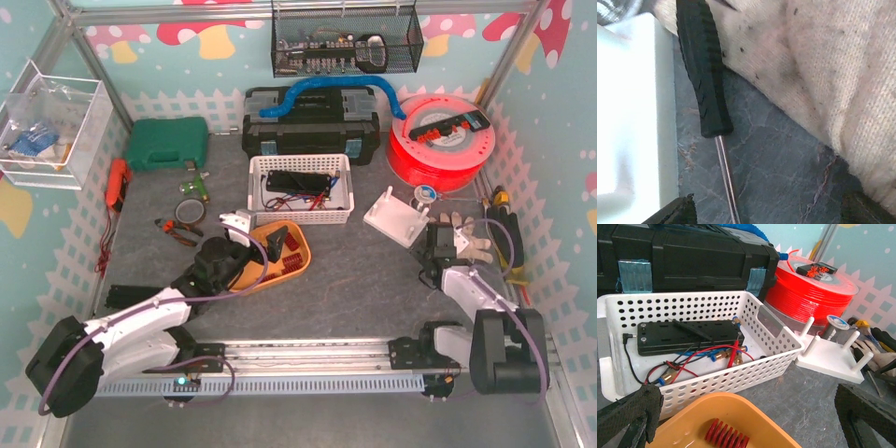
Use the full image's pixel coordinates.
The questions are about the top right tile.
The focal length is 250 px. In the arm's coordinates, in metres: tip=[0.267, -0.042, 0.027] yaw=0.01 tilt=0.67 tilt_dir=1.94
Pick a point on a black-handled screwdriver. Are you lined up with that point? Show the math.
Black-handled screwdriver: pixel (704, 74)
Spot straight below the gripper: (773, 199)
Gap right in the picture ≈ -0.027 m
Gap up in the picture ≈ 0.057 m
Picture right, in the arm's axes = (cos(yaw), sin(yaw)) = (cos(0.01), sin(0.01)) = (1.000, 0.010)
Picture up, in the arm's axes = (-sin(yaw), cos(yaw)) = (-0.010, 1.000)
Move = gap right × picture right + gap up × picture up = -0.027 × (1.000, 0.010) + 0.057 × (-0.010, 1.000) = (-0.028, 0.057) m
Target = tip + move = (0.267, -0.042) + (-0.028, 0.057) = (0.239, 0.015) m
Distance to move = √((-0.028)² + 0.057²) = 0.064 m
Lined up (within 0.02 m)? 0.064 ≥ 0.02, so no
